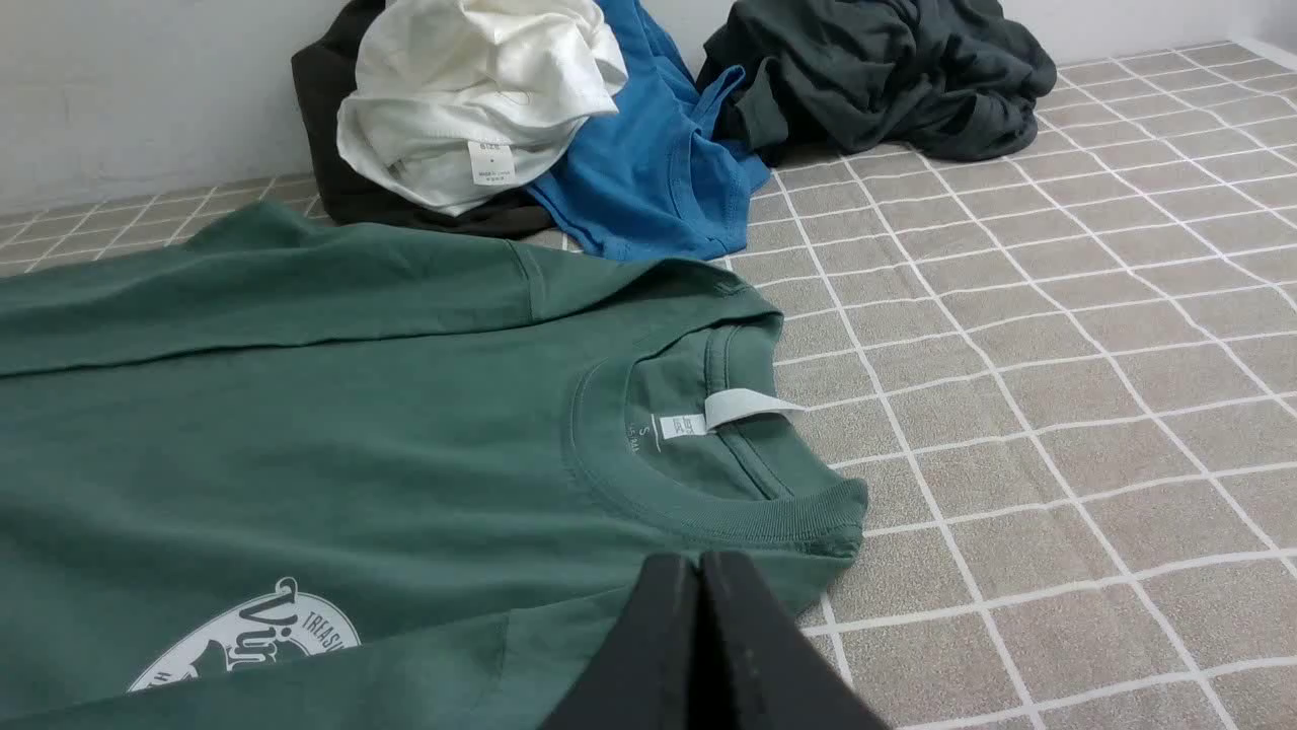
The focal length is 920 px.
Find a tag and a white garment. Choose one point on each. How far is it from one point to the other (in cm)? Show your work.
Tag: at (488, 155), depth ≈ 59.1 cm
White garment: at (492, 72), depth ≈ 60.5 cm
Offset in the image plane ≈ 5.8 cm
Depth offset = 60.5 - 59.1 = 1.4 cm
Total distance = √(offset in the image plane² + depth offset²) = √(5.8² + 1.4²) = 6.0 cm
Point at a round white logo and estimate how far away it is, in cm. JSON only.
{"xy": [281, 627], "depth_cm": 33.0}
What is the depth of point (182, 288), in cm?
51.1
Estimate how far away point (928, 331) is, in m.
0.46
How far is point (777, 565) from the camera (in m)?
0.33
